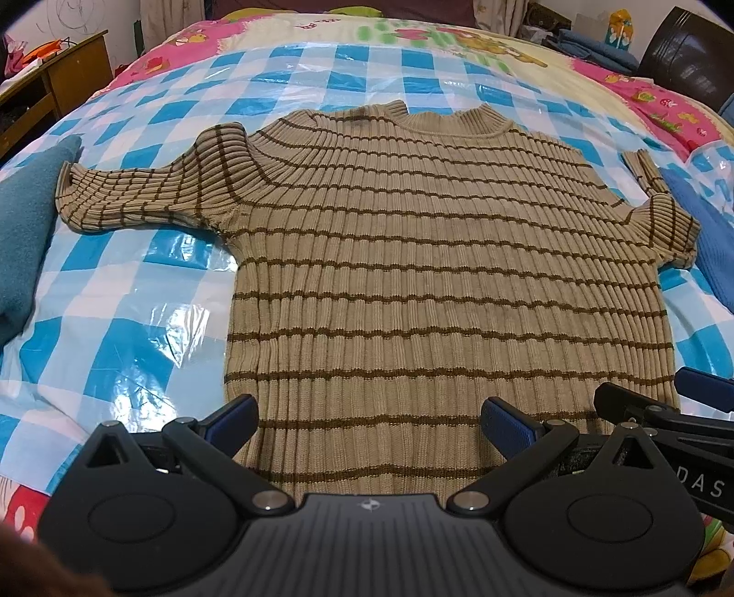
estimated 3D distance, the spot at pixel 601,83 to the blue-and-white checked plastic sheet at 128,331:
129 cm
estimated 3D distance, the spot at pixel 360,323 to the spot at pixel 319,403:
5 cm
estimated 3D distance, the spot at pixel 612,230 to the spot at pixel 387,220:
21 cm
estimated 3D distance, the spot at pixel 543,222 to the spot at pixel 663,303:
13 cm
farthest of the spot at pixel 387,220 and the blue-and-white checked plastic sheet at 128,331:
the spot at pixel 387,220
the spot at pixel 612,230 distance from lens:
25 cm
